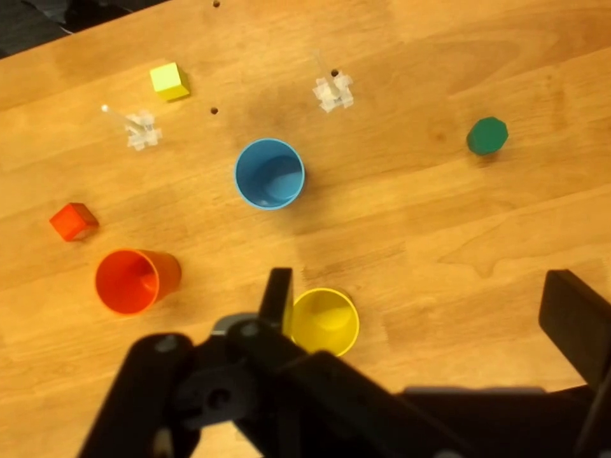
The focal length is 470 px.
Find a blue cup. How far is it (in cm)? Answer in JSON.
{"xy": [268, 172], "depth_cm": 58.2}
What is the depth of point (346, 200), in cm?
58.1
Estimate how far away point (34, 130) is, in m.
0.62
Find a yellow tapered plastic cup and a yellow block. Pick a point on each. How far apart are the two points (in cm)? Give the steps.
Yellow tapered plastic cup: pixel (324, 323), depth ≈ 58.8 cm
Yellow block: pixel (169, 78), depth ≈ 56.6 cm
Gap across the image ≈ 35.5 cm
Depth gap = 58.8 − 56.6 = 2.2 cm
Distance = √(gap across the image² + depth gap²) = √(35.5² + 2.2²) = 35.6 cm
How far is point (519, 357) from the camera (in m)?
0.57
